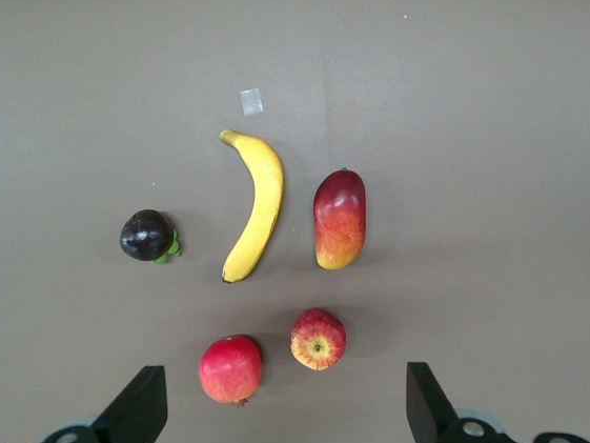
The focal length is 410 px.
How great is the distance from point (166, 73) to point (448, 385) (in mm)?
550

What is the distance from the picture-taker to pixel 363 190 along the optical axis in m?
0.480

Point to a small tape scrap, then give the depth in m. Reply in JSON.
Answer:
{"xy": [251, 102], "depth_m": 0.509}

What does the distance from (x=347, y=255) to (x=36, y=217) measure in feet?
1.334

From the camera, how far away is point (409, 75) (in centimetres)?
49.3

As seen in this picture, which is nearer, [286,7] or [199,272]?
[286,7]

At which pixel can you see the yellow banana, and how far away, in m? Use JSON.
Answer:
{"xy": [256, 205], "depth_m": 0.496}

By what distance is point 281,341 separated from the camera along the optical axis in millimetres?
549

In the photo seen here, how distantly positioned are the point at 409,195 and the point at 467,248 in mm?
104

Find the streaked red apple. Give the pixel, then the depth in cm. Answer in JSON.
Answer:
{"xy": [318, 340], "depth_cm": 48.1}

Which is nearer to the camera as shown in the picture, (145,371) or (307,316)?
(145,371)

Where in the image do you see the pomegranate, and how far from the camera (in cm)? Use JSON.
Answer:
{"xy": [231, 368], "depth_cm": 49.0}

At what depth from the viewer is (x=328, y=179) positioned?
0.482 m

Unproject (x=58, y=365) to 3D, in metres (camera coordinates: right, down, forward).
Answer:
(-0.323, 0.197, 0.571)

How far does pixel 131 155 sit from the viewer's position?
526 millimetres

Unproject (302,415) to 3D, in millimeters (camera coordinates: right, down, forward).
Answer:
(11, 267, 561)

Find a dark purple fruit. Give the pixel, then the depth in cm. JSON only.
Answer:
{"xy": [145, 236], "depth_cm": 48.6}

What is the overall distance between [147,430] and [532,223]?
0.517 meters

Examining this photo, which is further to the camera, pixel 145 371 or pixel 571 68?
pixel 571 68

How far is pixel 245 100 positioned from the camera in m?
0.509

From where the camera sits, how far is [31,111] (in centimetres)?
52.5

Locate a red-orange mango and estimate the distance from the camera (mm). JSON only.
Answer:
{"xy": [340, 219], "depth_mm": 468}

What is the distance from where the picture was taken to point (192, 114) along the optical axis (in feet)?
1.688
